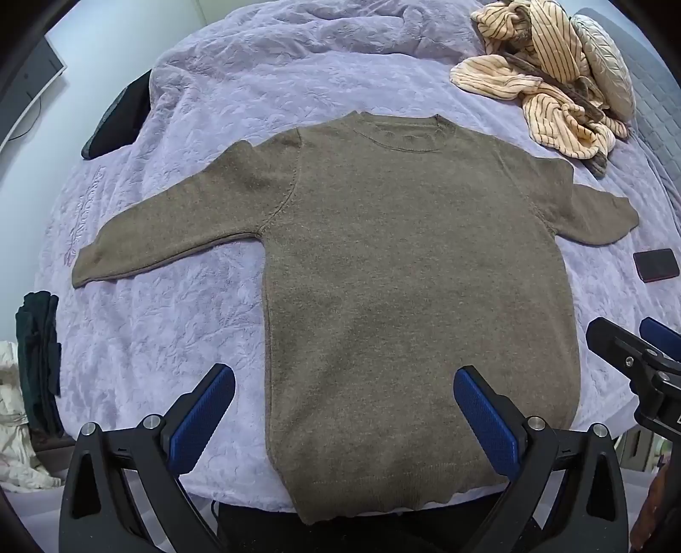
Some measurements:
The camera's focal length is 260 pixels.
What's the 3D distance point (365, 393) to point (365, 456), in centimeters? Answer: Looks like 6.6 centimeters.
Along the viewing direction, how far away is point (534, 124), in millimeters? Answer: 358 millimeters or so.
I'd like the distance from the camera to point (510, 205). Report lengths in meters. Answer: Somewhere near 0.314 meters.
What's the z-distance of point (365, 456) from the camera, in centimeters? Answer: About 22.0 centimeters from the camera.
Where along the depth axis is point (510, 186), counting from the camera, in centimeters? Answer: 32.5 centimeters.
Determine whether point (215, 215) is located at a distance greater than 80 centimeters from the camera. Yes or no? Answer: no
